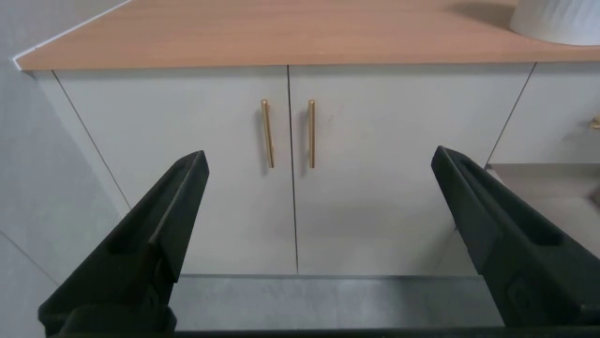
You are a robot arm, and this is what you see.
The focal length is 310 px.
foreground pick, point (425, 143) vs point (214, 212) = point (425, 143)
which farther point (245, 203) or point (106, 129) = point (245, 203)
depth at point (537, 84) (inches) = 19.3
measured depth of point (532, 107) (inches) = 20.4
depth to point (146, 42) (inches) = 20.4
